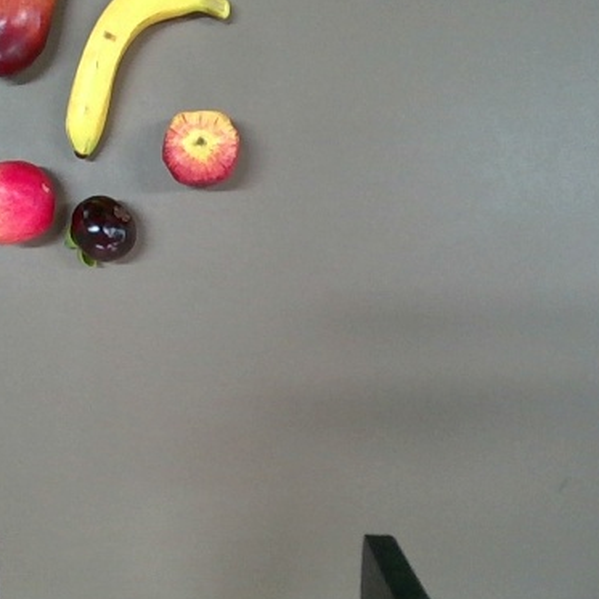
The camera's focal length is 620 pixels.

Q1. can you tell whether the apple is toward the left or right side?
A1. Left.

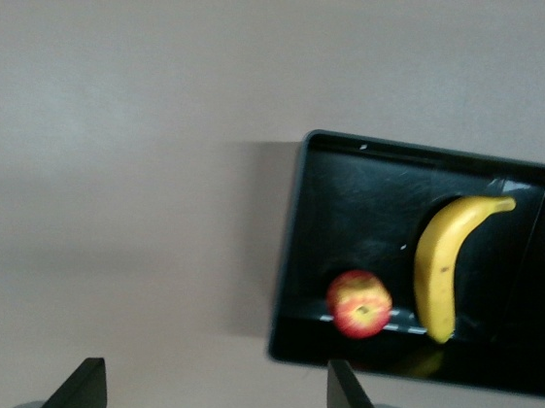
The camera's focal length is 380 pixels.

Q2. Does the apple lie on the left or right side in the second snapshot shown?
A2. Right.

